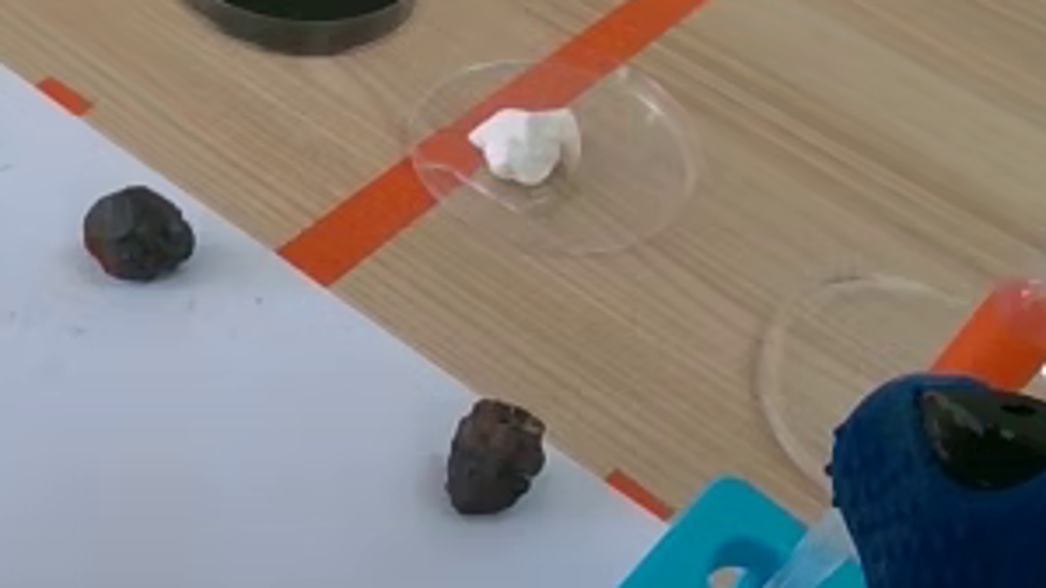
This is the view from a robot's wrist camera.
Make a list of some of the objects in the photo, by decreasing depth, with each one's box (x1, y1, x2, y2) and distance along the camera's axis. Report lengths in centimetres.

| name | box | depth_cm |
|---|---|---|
| clear petri dish | [402, 60, 700, 256] | 44.0 |
| white powder chunk | [469, 108, 581, 186] | 41.8 |
| dark brown rock | [84, 186, 196, 284] | 37.0 |
| dark brown rock | [444, 399, 546, 514] | 33.5 |

